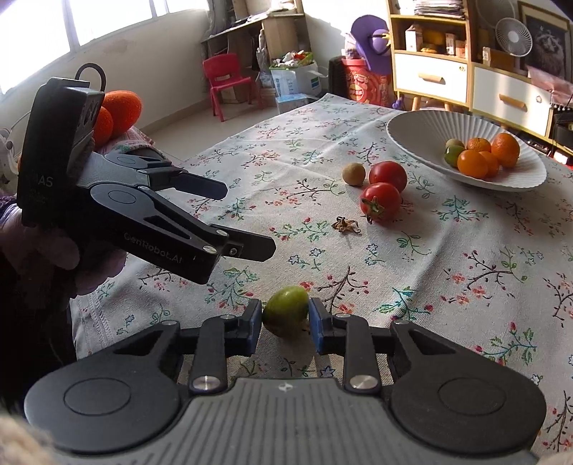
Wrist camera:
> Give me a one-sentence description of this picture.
A black gripper holds a small green fruit over a table with a floral tablecloth, where there are also two red tomatoes and a wide bowl of fruit, while another black gripper reaches in from the left.
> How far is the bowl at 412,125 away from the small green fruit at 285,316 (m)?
0.292m
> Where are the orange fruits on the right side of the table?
They are in a wide, shallow bowl.
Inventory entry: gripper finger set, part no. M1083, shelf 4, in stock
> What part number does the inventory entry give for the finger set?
Part no. M1083
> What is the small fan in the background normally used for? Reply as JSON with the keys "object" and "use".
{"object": "fan", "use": "blowing air to cool people or a room"}
